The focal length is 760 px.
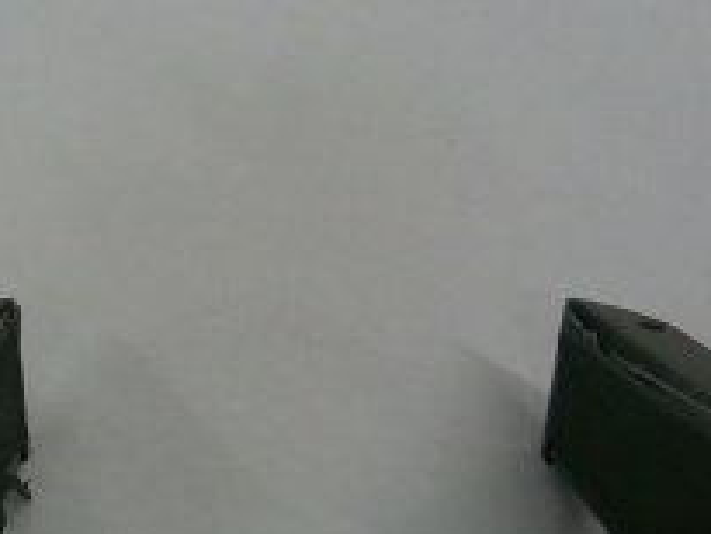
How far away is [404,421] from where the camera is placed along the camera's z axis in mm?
110

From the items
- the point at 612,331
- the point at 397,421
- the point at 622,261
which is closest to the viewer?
the point at 612,331

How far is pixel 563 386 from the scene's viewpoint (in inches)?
3.68

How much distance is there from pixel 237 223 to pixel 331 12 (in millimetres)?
55

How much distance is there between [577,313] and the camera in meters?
0.092

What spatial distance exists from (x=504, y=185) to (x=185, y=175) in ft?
0.180

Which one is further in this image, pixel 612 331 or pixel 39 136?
pixel 39 136

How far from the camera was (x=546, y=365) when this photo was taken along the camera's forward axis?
0.119m

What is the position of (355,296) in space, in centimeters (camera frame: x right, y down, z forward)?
(0.0, 0.5, 12.0)

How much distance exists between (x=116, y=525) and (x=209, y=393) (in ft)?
0.075

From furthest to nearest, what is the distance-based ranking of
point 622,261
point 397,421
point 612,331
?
point 622,261, point 397,421, point 612,331

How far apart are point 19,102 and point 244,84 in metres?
0.042

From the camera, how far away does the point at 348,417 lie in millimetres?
109

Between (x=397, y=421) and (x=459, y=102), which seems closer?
(x=397, y=421)

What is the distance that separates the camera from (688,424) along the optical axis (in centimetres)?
7.2

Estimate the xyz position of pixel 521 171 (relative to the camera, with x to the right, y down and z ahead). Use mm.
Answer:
(28, -16, 139)

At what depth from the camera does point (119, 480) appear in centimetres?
9.9

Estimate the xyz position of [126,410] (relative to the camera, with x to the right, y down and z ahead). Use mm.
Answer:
(-33, 21, 104)

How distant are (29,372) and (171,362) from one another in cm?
2.1

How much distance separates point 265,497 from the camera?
10.1 centimetres

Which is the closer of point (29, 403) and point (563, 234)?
point (29, 403)

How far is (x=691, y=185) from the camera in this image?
0.142 metres

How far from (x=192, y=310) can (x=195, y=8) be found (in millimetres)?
69
